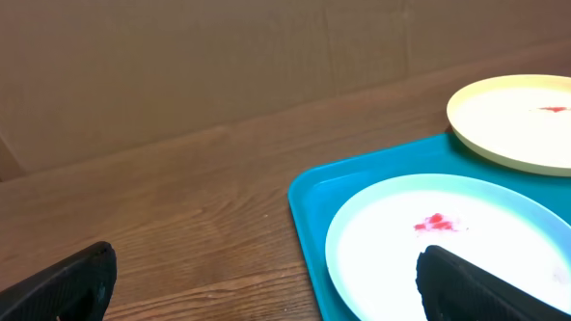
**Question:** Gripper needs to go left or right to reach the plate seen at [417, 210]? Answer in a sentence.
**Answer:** Compared with the jaws, the plate seen at [417, 210] is off to the right.

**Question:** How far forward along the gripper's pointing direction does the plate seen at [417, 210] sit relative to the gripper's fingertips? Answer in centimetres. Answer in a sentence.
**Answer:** Moving straight along its axis, the tool tip reaches the level of the plate seen at [417, 210] after 17.7 cm.

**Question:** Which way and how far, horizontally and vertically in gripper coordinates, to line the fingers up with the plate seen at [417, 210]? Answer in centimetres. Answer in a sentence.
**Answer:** The sideways and vertical offset from the gripper's axis to the plate seen at [417, 210] is 14.6 cm to the right and 11.7 cm down.

